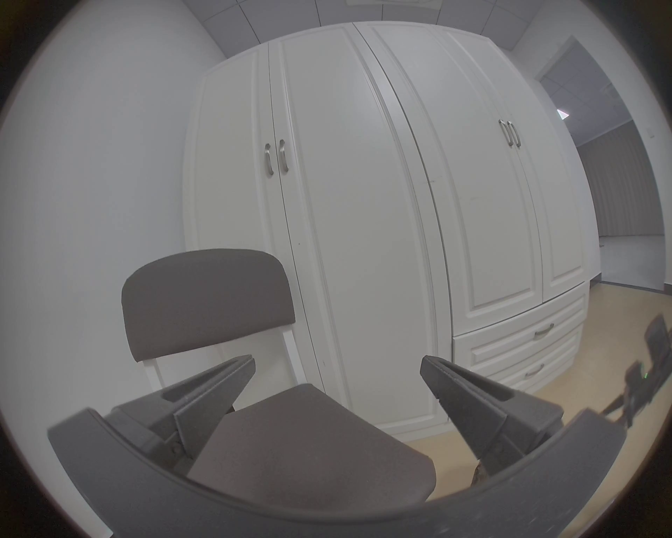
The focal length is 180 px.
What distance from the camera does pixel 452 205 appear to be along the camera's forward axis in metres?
0.42

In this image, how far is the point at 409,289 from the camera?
0.45m

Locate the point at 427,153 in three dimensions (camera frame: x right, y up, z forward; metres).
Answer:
(0.258, 0.326, 0.422)

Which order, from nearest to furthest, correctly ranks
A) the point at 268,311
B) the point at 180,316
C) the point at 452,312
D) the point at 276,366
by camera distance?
the point at 180,316 → the point at 268,311 → the point at 452,312 → the point at 276,366

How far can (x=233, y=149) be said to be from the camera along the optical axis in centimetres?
48.3

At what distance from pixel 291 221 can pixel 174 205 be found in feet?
1.77

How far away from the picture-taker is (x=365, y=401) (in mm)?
491

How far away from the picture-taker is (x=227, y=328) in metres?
0.34

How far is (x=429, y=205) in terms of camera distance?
43.3 centimetres

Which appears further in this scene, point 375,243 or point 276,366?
point 276,366

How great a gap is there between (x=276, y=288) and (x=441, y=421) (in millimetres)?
721

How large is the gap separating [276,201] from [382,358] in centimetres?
53.4

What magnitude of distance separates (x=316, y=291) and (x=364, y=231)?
20.1cm

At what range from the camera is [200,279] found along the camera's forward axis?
32.9 cm

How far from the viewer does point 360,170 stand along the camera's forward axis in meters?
0.45

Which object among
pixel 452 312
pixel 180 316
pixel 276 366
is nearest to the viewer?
pixel 180 316

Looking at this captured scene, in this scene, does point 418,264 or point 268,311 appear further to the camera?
point 418,264

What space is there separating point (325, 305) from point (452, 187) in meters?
0.48

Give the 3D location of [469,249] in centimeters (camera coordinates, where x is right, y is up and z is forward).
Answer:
(37.0, 5.6, 42.8)

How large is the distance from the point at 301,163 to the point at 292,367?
0.56 m

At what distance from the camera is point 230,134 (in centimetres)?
48.1

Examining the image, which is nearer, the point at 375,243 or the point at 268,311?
the point at 268,311

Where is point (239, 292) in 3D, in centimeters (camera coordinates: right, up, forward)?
(-21.2, -5.1, 37.2)
